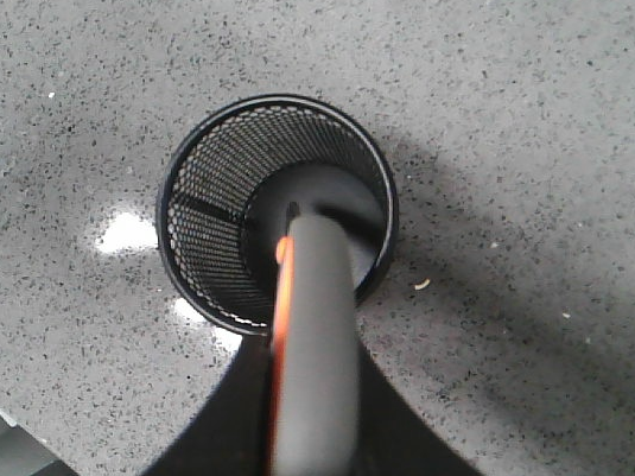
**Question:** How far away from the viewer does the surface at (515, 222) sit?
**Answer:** 11.4 in.

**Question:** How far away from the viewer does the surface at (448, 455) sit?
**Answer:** 2.9 in.

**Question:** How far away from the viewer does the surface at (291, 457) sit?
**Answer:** 2.8 in.

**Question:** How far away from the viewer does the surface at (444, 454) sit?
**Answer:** 2.9 in.

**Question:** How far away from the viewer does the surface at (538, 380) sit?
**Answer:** 11.0 in.

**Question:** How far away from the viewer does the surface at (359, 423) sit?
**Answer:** 3.1 in.

